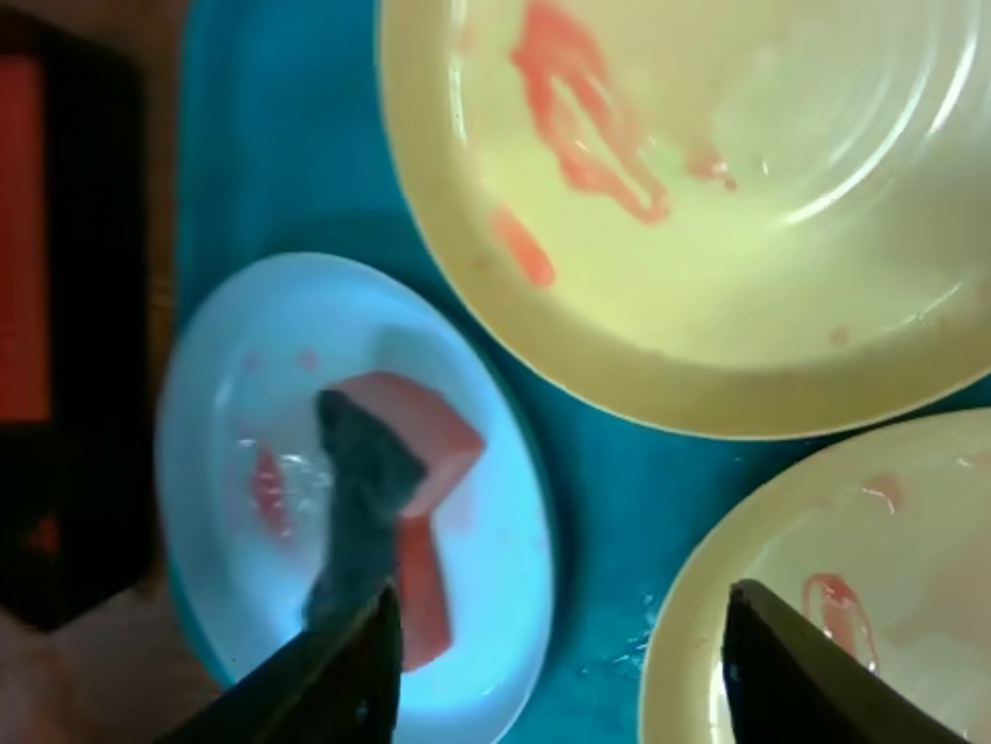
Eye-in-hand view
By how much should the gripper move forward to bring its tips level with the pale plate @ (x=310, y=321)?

about 16.5 cm

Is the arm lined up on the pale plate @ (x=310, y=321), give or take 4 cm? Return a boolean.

false

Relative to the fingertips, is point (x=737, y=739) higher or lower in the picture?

lower

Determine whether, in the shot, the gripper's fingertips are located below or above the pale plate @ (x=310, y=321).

below

